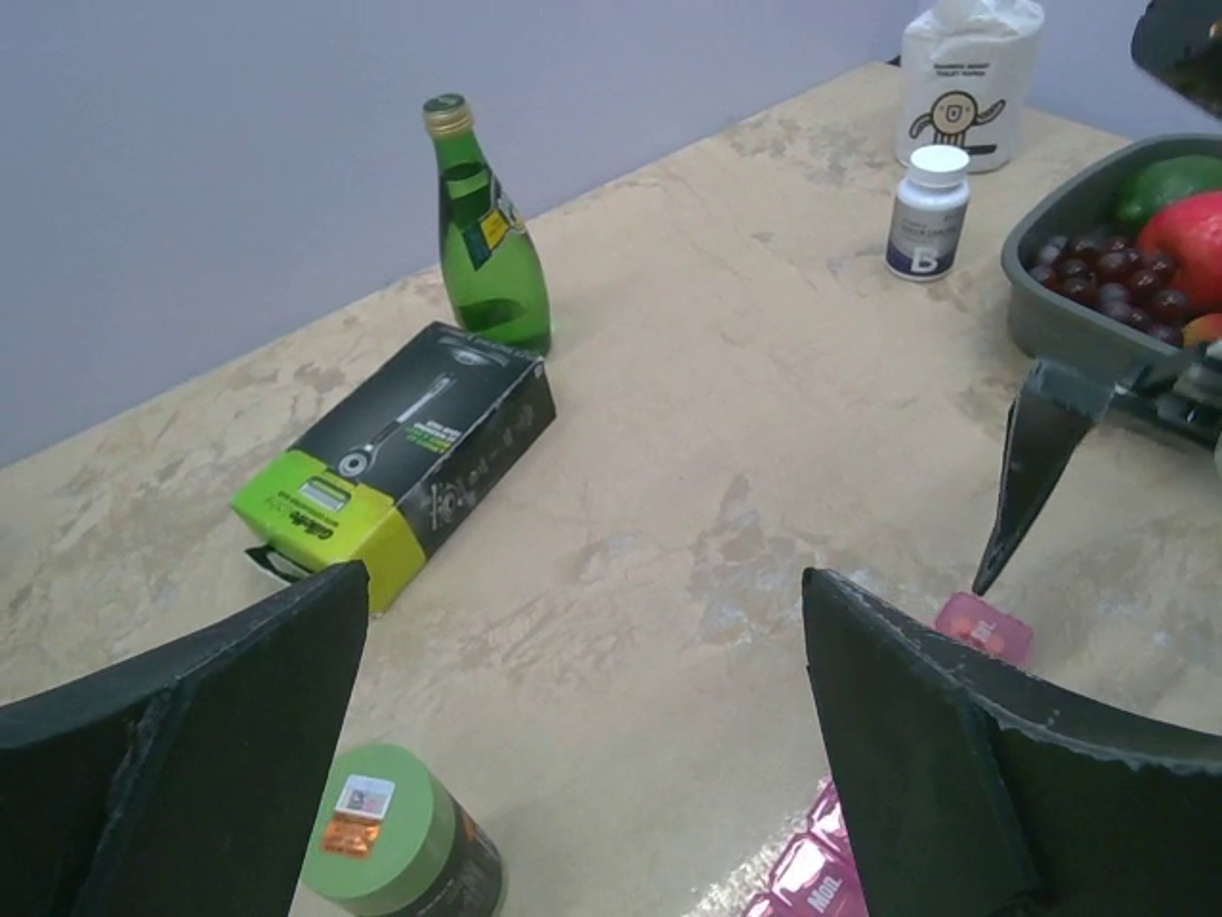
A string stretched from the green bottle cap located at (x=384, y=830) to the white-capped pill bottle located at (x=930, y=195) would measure 50.5 centimeters.
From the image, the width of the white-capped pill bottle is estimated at 4.9 centimeters.
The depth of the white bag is 58.4 centimeters.
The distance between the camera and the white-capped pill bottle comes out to 51.6 centimeters.
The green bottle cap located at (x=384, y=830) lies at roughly 24.0 centimeters from the camera.
